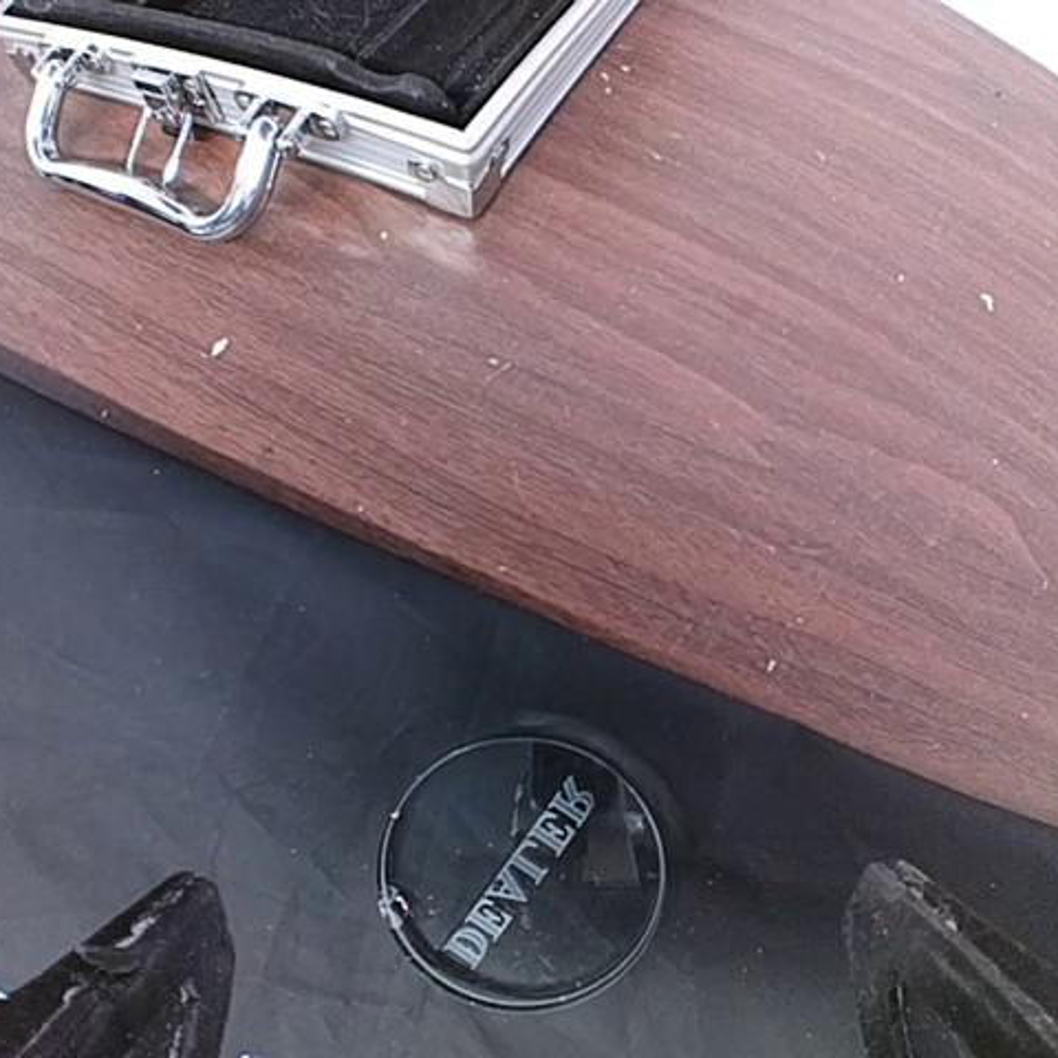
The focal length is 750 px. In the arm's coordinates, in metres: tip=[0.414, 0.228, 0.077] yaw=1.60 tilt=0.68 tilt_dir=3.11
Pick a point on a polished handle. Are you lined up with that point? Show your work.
Polished handle: pixel (270, 142)
Spot straight below the gripper: (527, 855)
Error right in the image ~ -0.064 m
Error up in the image ~ 0.169 m
Image right, in the arm's axes = (cos(yaw), sin(yaw)) = (cos(1.60), sin(1.60)) = (-0.029, 1.000)
Image up, in the arm's axes = (-sin(yaw), cos(yaw)) = (-1.000, -0.029)
Move = error right * image right + error up * image up = -0.064 * (-0.029, 1.000) + 0.169 * (-1.000, -0.029) = (-0.167, -0.069) m
New position = tip + move = (0.414, 0.228) + (-0.167, -0.069) = (0.247, 0.159) m
Distance to move = sqrt((-0.167)**2 + (-0.069)**2) = 0.181 m
Lined up (within 0.02 m)? 0.181 >= 0.02, so no
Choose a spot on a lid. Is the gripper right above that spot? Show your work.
Lid: pixel (521, 849)
Spot straight below the gripper: (527, 855)
Error right in the image ~ -0.002 m
Error up in the image ~ 0.001 m
Image right, in the arm's axes = (cos(yaw), sin(yaw)) = (cos(1.60), sin(1.60)) = (-0.029, 1.000)
Image up, in the arm's axes = (-sin(yaw), cos(yaw)) = (-1.000, -0.029)
Move = error right * image right + error up * image up = -0.002 * (-0.029, 1.000) + 0.001 * (-1.000, -0.029) = (-0.001, -0.002) m
New position = tip + move = (0.414, 0.228) + (-0.001, -0.002) = (0.413, 0.226) m
Distance to move = sqrt((-0.001)**2 + (-0.002)**2) = 0.002 m
Lined up (within 0.02 m)? 0.002 < 0.02, so yes
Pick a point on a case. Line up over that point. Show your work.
Case: pixel (417, 98)
Spot straight below the gripper: (527, 855)
Error right in the image ~ -0.025 m
Error up in the image ~ 0.171 m
Image right, in the arm's axes = (cos(yaw), sin(yaw)) = (cos(1.60), sin(1.60)) = (-0.029, 1.000)
Image up, in the arm's axes = (-sin(yaw), cos(yaw)) = (-1.000, -0.029)
Move = error right * image right + error up * image up = -0.025 * (-0.029, 1.000) + 0.171 * (-1.000, -0.029) = (-0.170, -0.030) m
New position = tip + move = (0.414, 0.228) + (-0.170, -0.030) = (0.244, 0.198) m
Distance to move = sqrt((-0.170)**2 + (-0.030)**2) = 0.173 m
Already lined up (within 0.02 m)? 0.173 >= 0.02, so no
